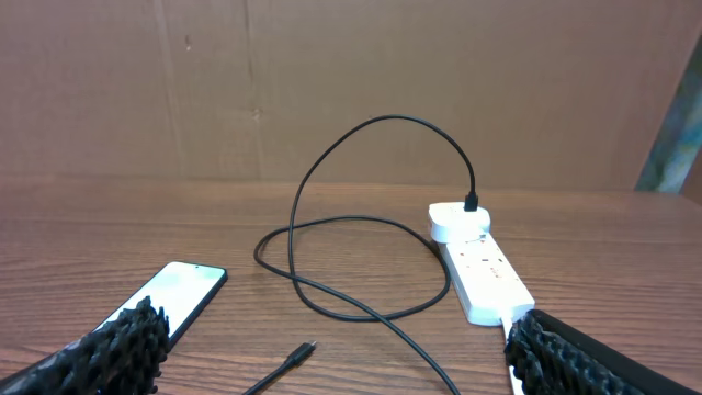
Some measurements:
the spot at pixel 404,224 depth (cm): 51
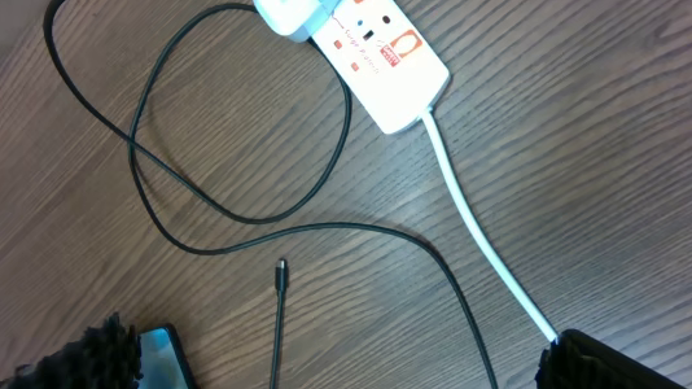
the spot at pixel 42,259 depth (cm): 47
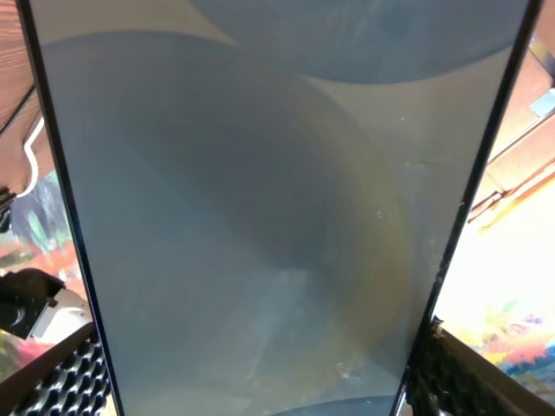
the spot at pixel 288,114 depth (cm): 6
